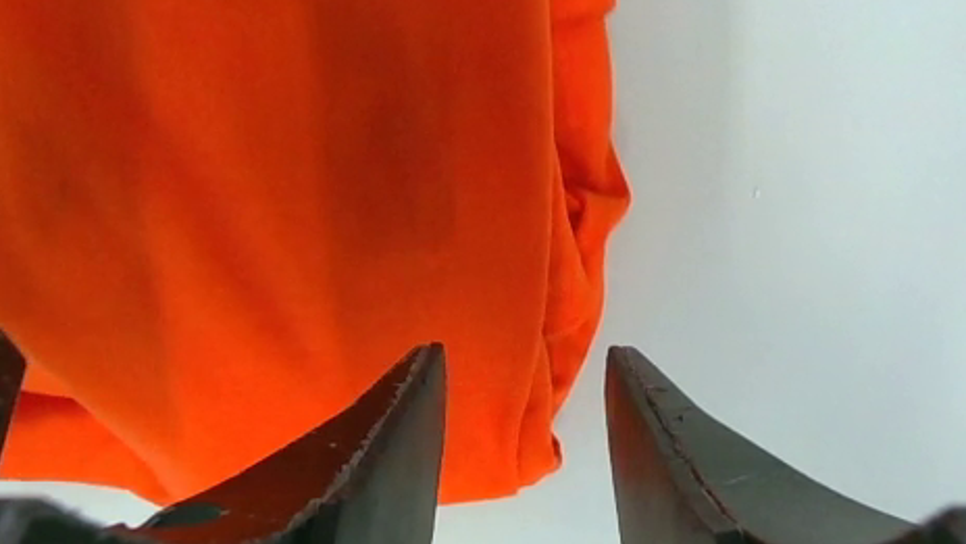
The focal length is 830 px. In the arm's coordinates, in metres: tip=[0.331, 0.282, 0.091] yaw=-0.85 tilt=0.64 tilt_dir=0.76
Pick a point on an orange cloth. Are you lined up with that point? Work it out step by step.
Orange cloth: pixel (236, 78)
Spot straight below the gripper: (528, 297)
Gap right in the image ≈ -0.058 m
Gap up in the image ≈ 0.048 m
Image right, in the arm's axes = (cos(yaw), sin(yaw)) = (cos(-0.85), sin(-0.85)) = (0.660, -0.751)
Image up, in the arm's axes = (-sin(yaw), cos(yaw)) = (0.751, 0.660)
Move = gap right × image right + gap up × image up = -0.058 × (0.660, -0.751) + 0.048 × (0.751, 0.660) = (-0.002, 0.075) m
Target = tip + move = (0.331, 0.282) + (-0.002, 0.075) = (0.329, 0.357) m
Length of the move = √((-0.002)² + 0.075²) = 0.075 m
Lined up (within 0.02 m)? 0.075 ≥ 0.02, so no
